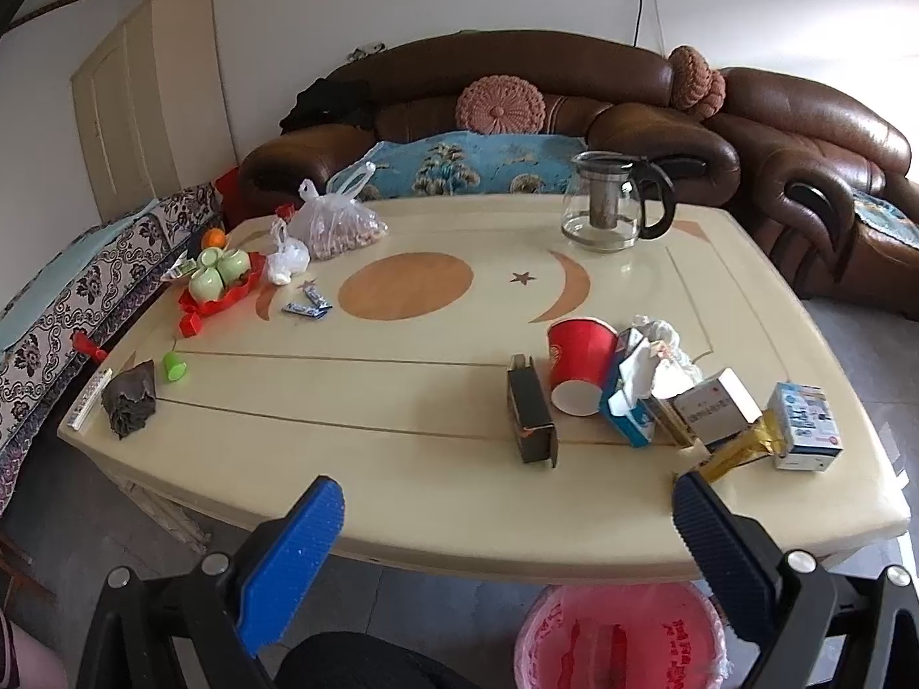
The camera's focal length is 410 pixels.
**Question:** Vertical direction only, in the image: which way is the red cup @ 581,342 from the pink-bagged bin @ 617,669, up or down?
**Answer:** up

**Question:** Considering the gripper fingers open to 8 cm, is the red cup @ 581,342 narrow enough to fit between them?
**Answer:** yes

